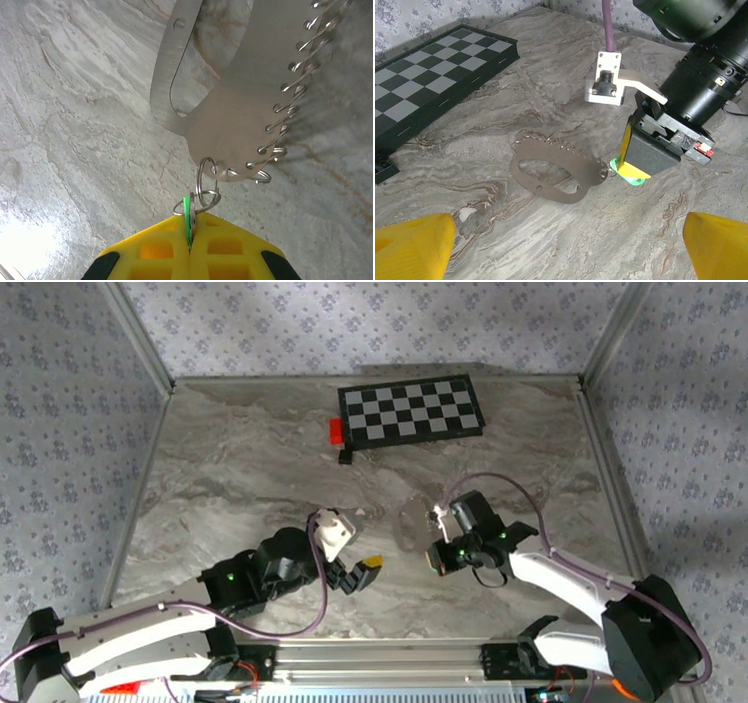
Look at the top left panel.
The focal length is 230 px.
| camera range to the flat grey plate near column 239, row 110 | 0.13 m. |
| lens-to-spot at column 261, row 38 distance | 0.12 m. |
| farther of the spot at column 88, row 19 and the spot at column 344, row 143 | The spot at column 88, row 19. |
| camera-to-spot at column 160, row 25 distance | 0.15 m. |
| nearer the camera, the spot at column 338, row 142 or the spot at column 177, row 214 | The spot at column 338, row 142. |
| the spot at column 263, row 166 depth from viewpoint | 0.12 m. |
